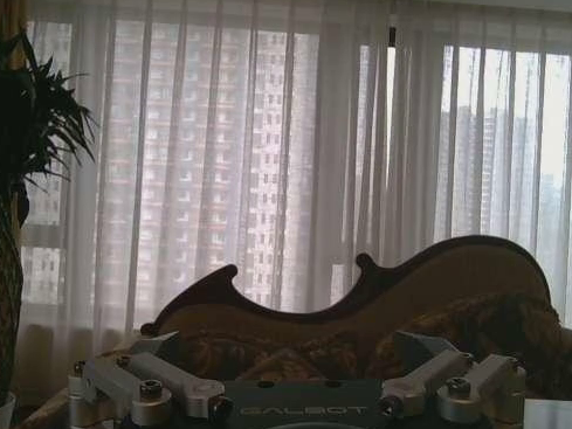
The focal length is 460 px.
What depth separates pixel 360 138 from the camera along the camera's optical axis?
2.57 meters

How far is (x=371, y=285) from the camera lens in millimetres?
1930

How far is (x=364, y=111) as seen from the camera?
8.479 ft

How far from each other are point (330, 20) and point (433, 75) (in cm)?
65.2

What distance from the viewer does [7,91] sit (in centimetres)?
155.7

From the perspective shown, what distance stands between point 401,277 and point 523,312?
18.24 inches

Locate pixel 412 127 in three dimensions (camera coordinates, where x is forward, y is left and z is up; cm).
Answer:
(261.9, -70.0, 48.1)

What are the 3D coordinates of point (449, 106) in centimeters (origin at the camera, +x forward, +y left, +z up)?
(264.7, -91.5, 60.2)

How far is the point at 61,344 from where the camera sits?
236.9cm

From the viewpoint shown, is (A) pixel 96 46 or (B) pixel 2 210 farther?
(A) pixel 96 46

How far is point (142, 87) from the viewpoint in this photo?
2452 mm

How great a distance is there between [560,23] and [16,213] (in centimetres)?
302.3

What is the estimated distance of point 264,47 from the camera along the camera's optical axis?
8.320 feet

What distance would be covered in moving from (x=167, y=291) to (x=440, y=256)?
1376 mm

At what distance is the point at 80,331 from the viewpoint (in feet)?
7.80

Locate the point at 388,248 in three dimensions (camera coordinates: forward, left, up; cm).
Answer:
(256.0, -56.4, -18.8)

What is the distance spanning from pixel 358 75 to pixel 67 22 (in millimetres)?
1595

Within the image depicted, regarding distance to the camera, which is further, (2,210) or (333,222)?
(333,222)

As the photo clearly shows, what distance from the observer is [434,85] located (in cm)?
264.6

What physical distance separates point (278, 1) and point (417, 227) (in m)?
1.45
